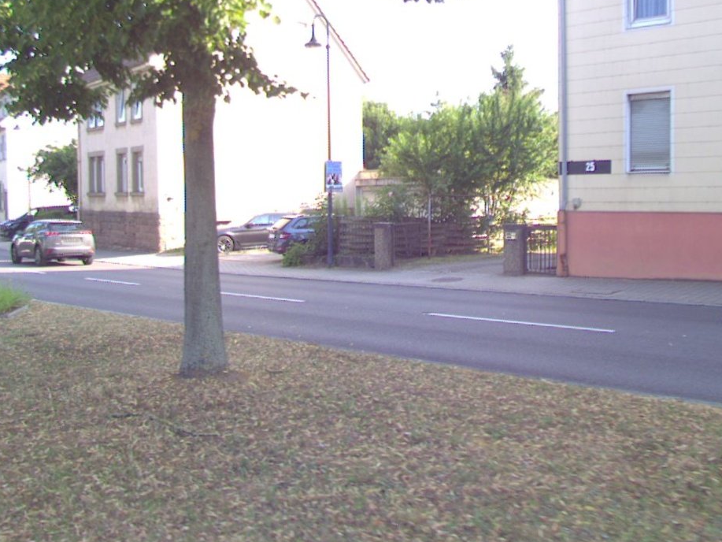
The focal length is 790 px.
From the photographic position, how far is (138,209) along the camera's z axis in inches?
1237

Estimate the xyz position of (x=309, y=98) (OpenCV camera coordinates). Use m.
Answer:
(-0.31, -1.03, 4.76)

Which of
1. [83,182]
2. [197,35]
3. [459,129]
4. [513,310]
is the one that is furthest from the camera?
[83,182]

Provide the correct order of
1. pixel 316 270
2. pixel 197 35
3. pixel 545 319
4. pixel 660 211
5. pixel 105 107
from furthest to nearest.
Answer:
pixel 316 270
pixel 660 211
pixel 545 319
pixel 105 107
pixel 197 35

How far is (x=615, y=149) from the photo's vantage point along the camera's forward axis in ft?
52.1

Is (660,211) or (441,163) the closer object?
(660,211)

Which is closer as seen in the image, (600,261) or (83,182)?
(600,261)

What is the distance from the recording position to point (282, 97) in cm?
497

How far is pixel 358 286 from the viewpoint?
17811 millimetres

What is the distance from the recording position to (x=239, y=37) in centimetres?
474

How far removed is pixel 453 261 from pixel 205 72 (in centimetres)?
1780

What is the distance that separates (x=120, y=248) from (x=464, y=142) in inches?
658

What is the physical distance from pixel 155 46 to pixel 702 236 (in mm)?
12648

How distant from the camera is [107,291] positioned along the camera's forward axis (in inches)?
696

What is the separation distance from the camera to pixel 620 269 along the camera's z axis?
52.4 ft

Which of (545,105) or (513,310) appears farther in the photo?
(545,105)

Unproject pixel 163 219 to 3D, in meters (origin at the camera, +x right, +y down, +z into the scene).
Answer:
(-7.42, -1.93, 30.02)

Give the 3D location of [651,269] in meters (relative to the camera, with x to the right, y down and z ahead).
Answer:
(5.84, -0.02, 15.53)

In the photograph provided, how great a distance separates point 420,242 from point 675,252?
867 centimetres

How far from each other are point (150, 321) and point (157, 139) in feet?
66.5

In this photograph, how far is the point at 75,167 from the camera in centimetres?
4144

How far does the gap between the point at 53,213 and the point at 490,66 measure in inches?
1262

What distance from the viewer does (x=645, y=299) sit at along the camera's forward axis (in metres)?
13.4
